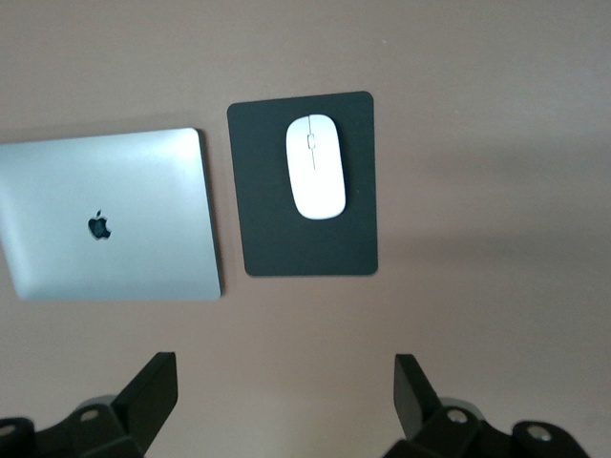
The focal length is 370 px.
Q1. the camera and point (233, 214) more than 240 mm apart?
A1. yep

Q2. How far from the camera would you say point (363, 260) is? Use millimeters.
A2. 440 mm

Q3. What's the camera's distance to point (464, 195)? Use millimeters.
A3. 405 mm

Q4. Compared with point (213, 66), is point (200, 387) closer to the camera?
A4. nope

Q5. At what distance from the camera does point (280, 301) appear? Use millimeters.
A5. 469 mm

